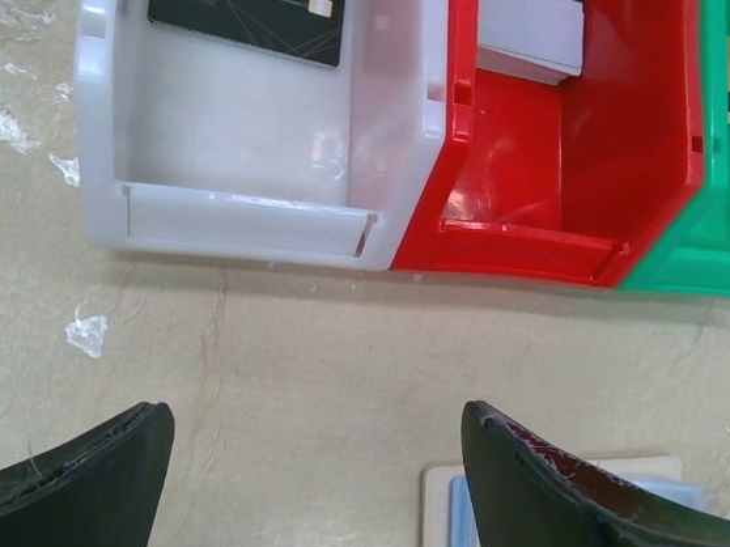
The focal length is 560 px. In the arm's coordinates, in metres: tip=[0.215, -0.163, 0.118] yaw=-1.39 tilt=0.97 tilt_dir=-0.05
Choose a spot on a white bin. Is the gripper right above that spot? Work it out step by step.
White bin: at (259, 153)
Going straight down, the gripper lands at: (248, 398)
Gap right in the picture ≈ 0.002 m
Gap up in the picture ≈ 0.110 m
Picture right, in the arm's axes = (cos(yaw), sin(yaw)) = (cos(-1.39), sin(-1.39)) = (0.180, -0.984)
Picture up, in the arm's axes = (-sin(yaw), cos(yaw)) = (0.984, 0.180)
Move = gap right · picture right + gap up · picture up = 0.002 · (0.180, -0.984) + 0.110 · (0.984, 0.180) = (0.109, 0.018) m
Goal = tip + move = (0.215, -0.163) + (0.109, 0.018) = (0.324, -0.145) m
Length of the move = √(0.109² + 0.018²) = 0.110 m
Lined up (within 0.02 m)? 0.110 ≥ 0.02, so no
